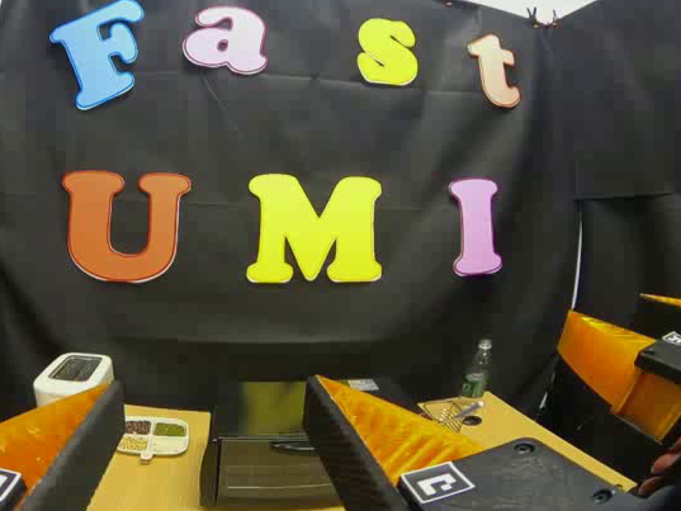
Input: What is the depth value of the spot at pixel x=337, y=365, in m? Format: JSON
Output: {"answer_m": 0.987}
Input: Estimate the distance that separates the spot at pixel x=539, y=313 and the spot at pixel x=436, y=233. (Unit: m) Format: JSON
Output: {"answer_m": 0.457}
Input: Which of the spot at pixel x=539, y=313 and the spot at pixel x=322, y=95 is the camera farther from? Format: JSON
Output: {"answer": "spot at pixel x=539, y=313"}
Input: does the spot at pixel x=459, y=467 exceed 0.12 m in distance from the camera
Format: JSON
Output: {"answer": false}
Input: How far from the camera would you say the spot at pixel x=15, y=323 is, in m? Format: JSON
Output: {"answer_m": 0.745}
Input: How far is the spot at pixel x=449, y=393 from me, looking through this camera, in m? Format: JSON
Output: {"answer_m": 1.080}
